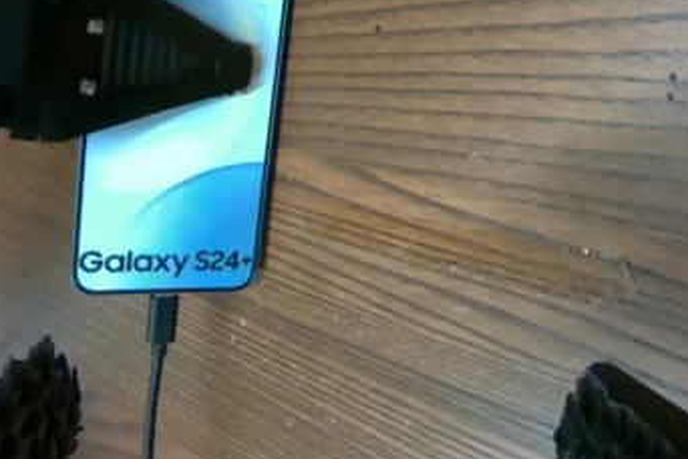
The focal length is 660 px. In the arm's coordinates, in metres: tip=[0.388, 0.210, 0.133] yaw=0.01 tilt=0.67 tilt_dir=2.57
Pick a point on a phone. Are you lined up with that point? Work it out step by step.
Phone: at (176, 168)
Where the gripper would land if lowered straight down: (579, 234)
Offset right in the picture ≈ -0.150 m
Offset up in the picture ≈ 0.015 m
Picture right, in the arm's axes = (cos(yaw), sin(yaw)) = (cos(0.01), sin(0.01)) = (1.000, 0.010)
Picture up, in the arm's axes = (-sin(yaw), cos(yaw)) = (-0.010, 1.000)
Move = offset right × picture right + offset up × picture up = -0.150 × (1.000, 0.010) + 0.015 × (-0.010, 1.000) = (-0.150, 0.013) m
Goal = tip + move = (0.388, 0.210) + (-0.150, 0.013) = (0.238, 0.223) m
Distance to move = √((-0.150)² + 0.013²) = 0.151 m
Lined up (within 0.02 m)? 0.151 ≥ 0.02, so no
